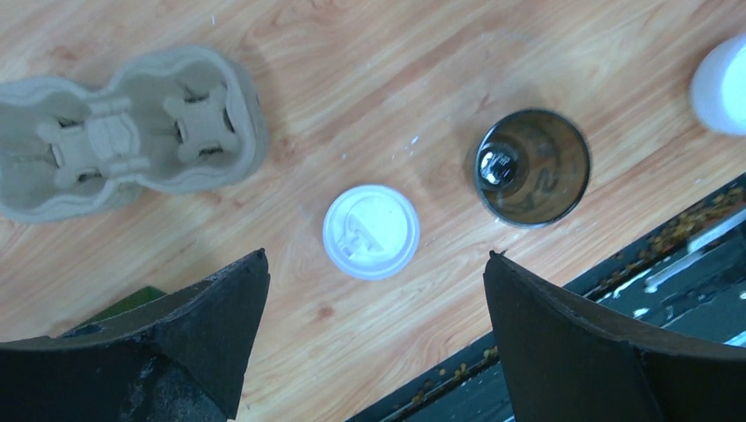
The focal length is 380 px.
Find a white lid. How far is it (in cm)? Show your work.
Pixel: (371, 221)
Edge pixels: (323, 232), (419, 232)
Span in pixels = 419 - 323 = 96 px
Real span ~ 9.3 cm
Depth = focal length * real span / span in pixels = 380 * 9.3 / 96 = 36.8 cm
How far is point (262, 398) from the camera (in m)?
0.410
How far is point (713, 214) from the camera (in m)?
0.401
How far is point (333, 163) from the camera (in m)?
0.373
